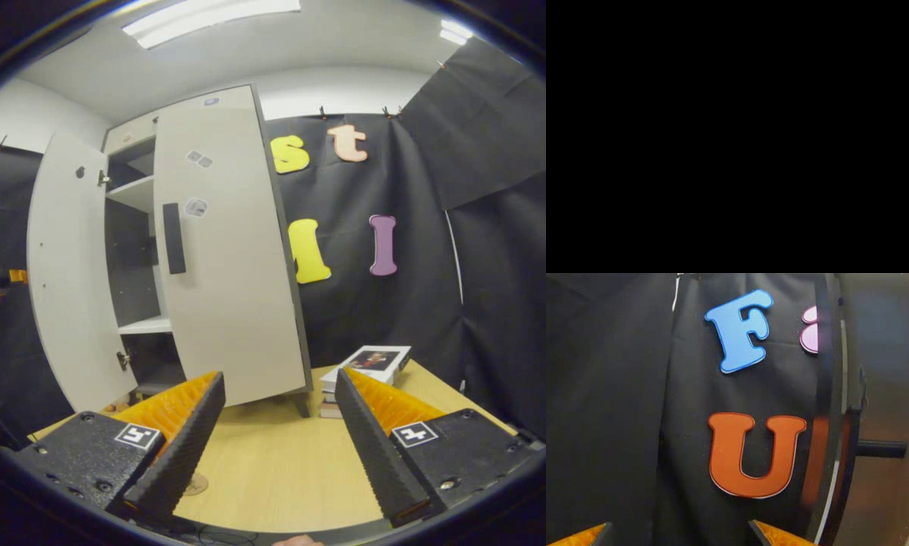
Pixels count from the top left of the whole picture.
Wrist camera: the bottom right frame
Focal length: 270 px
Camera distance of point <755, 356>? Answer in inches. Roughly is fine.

37 in

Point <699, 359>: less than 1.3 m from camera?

yes

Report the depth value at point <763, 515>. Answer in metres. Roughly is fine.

0.82 m

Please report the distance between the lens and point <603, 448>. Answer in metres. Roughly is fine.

0.68 m

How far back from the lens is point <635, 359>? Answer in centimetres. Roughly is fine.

79 cm

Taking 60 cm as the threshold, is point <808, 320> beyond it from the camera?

yes

